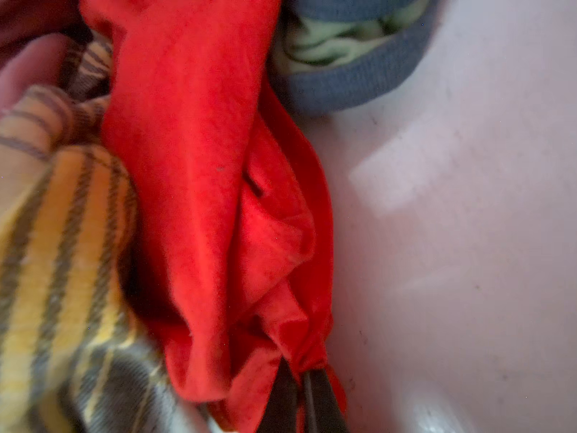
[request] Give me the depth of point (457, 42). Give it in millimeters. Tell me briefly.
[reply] Maybe 70 mm.
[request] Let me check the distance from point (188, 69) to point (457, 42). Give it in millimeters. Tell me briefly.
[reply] Roughly 78 mm in a straight line.
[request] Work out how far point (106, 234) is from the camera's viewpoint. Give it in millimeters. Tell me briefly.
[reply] About 70 mm from the camera.
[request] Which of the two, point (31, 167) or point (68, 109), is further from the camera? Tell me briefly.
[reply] Point (68, 109) is deeper.
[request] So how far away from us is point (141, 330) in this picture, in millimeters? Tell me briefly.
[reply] Estimated at 75 mm.
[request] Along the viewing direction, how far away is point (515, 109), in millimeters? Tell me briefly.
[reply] It's 62 mm away.
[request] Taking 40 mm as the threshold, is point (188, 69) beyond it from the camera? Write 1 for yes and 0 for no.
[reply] 1
